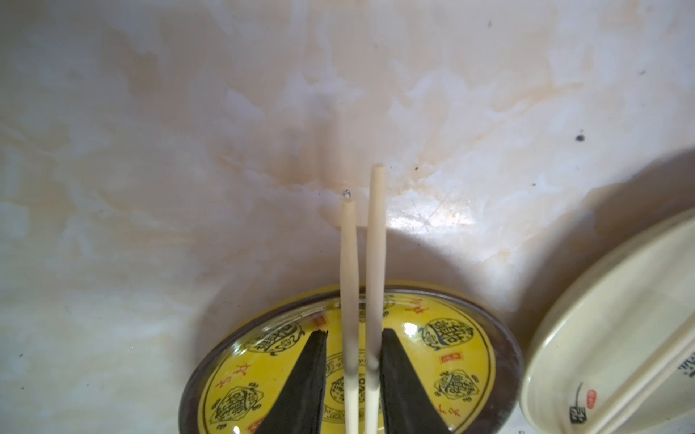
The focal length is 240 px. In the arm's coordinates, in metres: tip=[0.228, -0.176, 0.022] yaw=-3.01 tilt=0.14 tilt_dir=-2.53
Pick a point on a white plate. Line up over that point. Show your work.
White plate: pixel (628, 302)
Spot straight below the gripper: (350, 343)
Error right in the image ≈ 0.141 m
Error up in the image ≈ -0.006 m, after correcting for the viewing angle (in raw pixels, the point is above the landing spot)
Image right, in the arm's axes = (cos(yaw), sin(yaw)) = (cos(-3.01), sin(-3.01)) = (-0.991, -0.131)
Image up, in the arm's axes = (-sin(yaw), cos(yaw)) = (0.131, -0.991)
Move = error right × image right + error up × image up = 0.141 × (-0.991, -0.131) + (-0.006) × (0.131, -0.991) = (-0.141, -0.013) m
Target = tip + move = (0.228, -0.176) + (-0.141, -0.013) = (0.087, -0.189) m
Distance to move = √((-0.141)² + (-0.013)²) = 0.142 m
Lined up already (within 0.02 m)? 0.142 ≥ 0.02, so no
